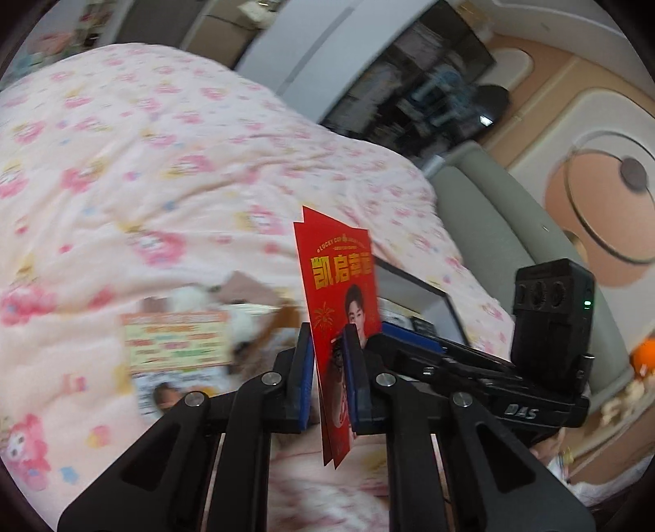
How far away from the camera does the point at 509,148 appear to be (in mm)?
1094

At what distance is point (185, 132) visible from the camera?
426 millimetres

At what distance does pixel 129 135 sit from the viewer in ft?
1.039

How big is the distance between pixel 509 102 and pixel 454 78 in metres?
0.565

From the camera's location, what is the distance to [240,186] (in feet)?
1.445

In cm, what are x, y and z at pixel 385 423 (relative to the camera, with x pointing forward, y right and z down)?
(6.3, 1.8, 4.6)

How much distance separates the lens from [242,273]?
332mm

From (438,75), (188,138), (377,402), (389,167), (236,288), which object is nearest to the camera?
(377,402)

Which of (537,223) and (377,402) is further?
(537,223)

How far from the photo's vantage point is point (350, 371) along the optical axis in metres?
0.082

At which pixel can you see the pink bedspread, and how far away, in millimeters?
(143,172), 301 millimeters

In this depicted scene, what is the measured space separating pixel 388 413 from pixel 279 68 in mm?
1932

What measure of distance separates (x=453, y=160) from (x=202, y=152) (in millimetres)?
1422

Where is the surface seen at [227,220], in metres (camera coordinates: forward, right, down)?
(0.370, -0.152, -0.075)

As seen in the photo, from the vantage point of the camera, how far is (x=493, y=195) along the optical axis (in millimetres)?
1052

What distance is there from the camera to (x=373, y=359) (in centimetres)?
9.0

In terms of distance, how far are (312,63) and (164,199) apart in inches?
66.17

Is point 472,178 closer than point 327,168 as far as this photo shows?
No
